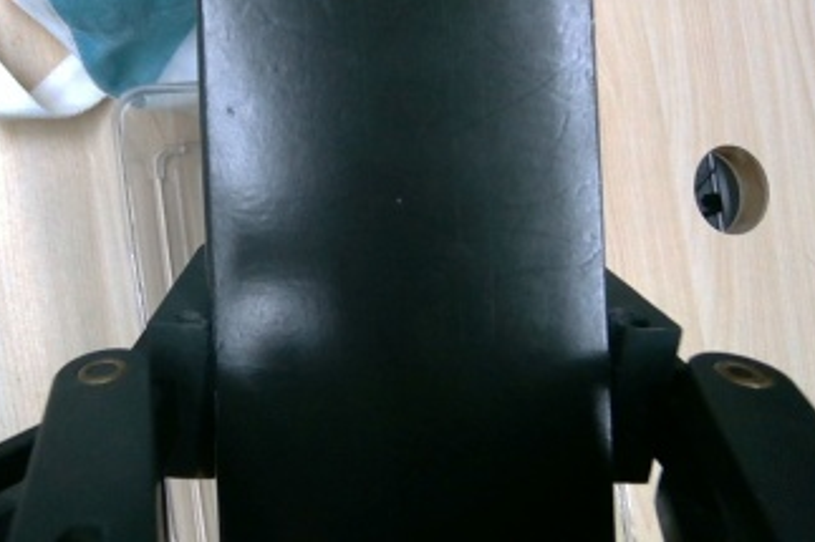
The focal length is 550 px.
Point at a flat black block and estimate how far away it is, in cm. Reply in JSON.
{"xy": [397, 190], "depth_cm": 7.1}
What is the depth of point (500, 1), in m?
0.072
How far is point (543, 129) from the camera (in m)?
0.072
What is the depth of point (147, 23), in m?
0.164
